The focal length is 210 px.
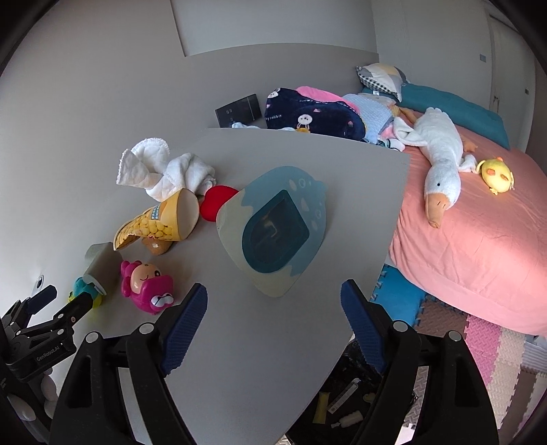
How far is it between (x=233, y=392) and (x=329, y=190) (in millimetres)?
213

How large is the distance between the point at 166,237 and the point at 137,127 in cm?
35.1

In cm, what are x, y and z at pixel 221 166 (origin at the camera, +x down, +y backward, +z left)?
(-10.0, -31.2, 8.1)

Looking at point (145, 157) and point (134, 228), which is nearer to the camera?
point (134, 228)

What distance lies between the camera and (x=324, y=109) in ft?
1.58

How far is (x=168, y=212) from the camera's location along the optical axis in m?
0.17

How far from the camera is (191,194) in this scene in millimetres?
196

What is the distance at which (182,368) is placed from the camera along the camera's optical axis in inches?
4.79

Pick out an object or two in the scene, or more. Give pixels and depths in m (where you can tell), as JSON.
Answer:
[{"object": "dark bin", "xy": [345, 407]}, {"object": "blue clock", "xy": [274, 229], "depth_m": 0.147}]

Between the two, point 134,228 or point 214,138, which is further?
point 214,138

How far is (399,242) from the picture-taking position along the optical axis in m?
0.68

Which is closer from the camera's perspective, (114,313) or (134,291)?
(134,291)

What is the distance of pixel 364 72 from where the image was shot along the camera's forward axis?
1.16 metres

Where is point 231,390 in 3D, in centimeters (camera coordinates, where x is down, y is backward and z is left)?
(10.7, -10.9, 2.8)

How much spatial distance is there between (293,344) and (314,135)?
321 mm

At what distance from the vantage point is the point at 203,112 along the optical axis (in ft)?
1.55

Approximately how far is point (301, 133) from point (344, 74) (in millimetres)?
1176

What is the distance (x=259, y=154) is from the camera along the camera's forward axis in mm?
314
